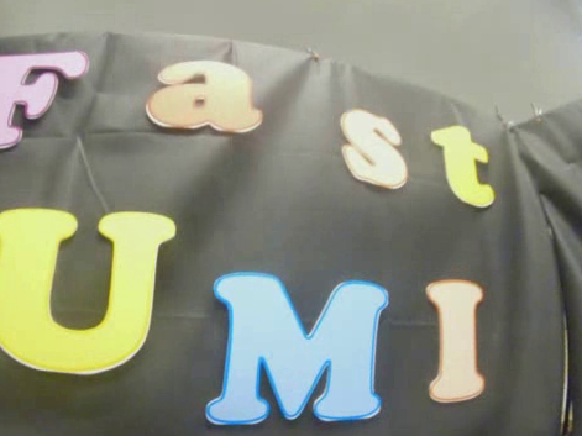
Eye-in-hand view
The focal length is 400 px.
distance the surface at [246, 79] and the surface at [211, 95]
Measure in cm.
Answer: 11.3 cm
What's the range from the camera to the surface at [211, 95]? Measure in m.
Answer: 0.895 m
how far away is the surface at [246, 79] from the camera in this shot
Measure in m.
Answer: 0.945 m
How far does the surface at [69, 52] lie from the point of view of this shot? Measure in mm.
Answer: 841 mm
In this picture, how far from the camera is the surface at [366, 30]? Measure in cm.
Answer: 189.0 cm
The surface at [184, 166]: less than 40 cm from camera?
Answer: nope
